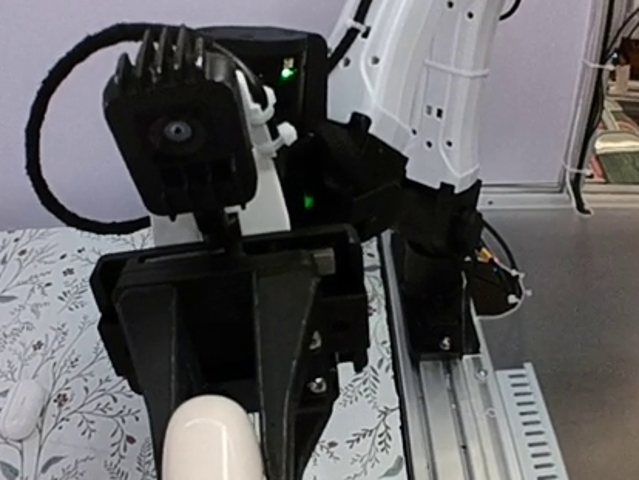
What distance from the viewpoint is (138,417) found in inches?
17.37

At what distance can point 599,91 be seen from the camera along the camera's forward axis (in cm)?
61.9

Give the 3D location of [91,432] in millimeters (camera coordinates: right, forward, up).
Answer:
(-206, 424, -174)

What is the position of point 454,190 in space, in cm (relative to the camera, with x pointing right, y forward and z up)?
(11.6, 44.1, 4.2)

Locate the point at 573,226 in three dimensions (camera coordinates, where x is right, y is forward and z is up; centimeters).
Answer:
(34.0, 65.2, 2.0)

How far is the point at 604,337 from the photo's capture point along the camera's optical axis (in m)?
0.490

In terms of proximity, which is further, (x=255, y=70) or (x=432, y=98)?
(x=432, y=98)

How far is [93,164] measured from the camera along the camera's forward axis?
70.4 centimetres

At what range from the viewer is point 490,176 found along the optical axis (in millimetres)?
722

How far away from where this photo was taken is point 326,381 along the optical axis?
186 mm

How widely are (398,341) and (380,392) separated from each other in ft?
0.213

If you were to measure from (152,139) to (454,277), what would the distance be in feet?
1.381

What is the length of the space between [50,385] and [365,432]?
1.029 feet

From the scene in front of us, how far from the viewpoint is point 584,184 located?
731 mm

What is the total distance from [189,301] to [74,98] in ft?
1.948

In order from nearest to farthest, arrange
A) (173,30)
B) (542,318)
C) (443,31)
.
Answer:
(173,30), (443,31), (542,318)

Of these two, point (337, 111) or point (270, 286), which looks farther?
point (337, 111)

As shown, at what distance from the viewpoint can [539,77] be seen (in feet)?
2.079

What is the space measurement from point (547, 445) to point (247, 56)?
38.3 centimetres

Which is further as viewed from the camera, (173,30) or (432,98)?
(432,98)

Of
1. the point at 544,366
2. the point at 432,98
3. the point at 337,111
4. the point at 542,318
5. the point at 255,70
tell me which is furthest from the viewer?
the point at 542,318

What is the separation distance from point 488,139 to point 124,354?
0.613 m

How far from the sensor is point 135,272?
6.85 inches
